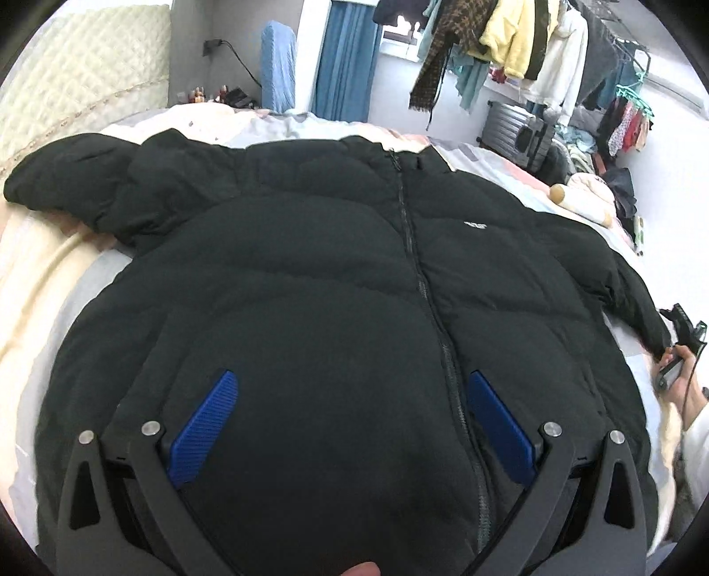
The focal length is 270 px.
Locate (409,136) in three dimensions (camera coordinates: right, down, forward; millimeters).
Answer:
(165, -440, 671)

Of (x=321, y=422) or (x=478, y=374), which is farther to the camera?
(x=321, y=422)

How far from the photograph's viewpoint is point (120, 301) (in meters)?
0.153

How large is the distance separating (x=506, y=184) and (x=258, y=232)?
63.0cm

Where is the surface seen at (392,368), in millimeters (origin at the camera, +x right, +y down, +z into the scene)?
(25, 46, 157)

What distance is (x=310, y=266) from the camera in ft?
0.697

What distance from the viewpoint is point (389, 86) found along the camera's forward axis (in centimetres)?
159.2

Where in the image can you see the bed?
(53, 284)

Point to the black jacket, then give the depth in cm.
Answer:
(336,275), 21.1 cm

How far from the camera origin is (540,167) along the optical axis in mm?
1430

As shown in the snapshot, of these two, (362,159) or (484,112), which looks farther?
(484,112)

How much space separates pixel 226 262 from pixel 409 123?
2.158m

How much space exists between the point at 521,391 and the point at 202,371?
0.210 meters

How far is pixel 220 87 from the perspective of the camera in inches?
36.38

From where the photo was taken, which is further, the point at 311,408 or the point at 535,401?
the point at 535,401

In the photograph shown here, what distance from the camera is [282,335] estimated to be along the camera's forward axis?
6.30 inches

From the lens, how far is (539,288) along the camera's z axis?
0.254 meters

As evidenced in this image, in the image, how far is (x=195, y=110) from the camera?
469mm

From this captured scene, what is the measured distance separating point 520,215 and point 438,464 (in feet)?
1.276
